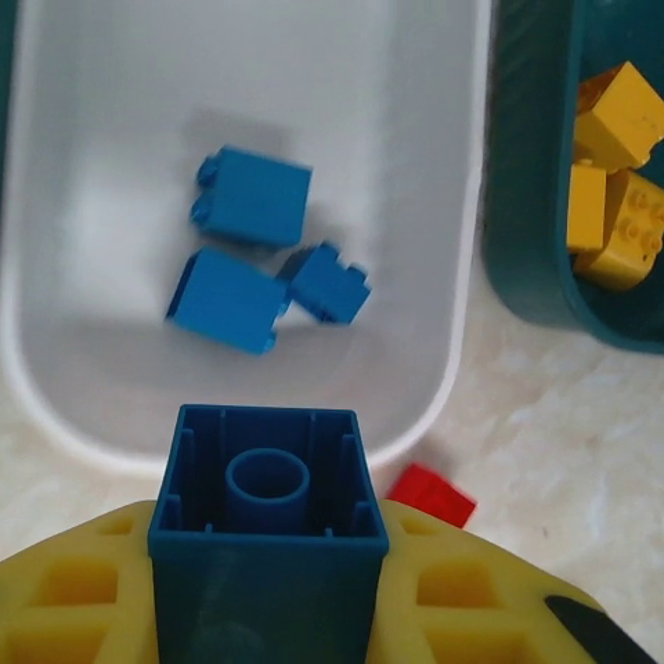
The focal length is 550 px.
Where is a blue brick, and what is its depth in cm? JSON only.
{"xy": [269, 479], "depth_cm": 8.8}
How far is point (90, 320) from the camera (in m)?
0.23
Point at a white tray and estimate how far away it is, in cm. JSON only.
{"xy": [240, 83], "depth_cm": 24.5}
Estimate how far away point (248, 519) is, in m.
0.08
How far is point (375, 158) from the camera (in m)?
0.26
